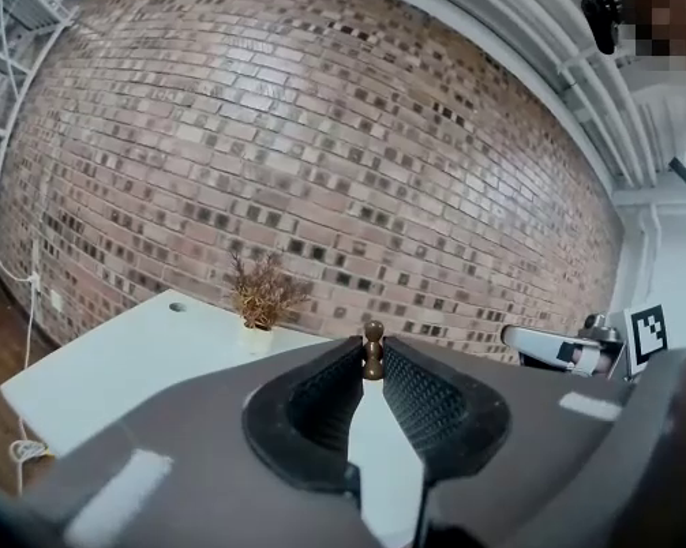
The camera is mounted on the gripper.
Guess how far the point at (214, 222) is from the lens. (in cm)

That's 61.2 centimetres.

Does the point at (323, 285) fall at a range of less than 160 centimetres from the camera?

Yes.

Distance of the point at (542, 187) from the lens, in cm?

77.3 centimetres.

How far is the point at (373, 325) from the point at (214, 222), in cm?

68.6 centimetres or so.

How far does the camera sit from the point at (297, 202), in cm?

Roughly 63.6 centimetres.

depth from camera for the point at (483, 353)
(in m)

Approximately 0.915 metres.

